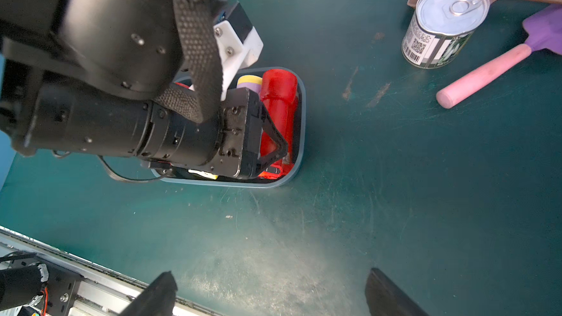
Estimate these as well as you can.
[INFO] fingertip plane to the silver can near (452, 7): 260 mm
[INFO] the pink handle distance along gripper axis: 231 mm
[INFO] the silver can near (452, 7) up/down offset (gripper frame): Up: 133 mm
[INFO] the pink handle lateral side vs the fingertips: Right
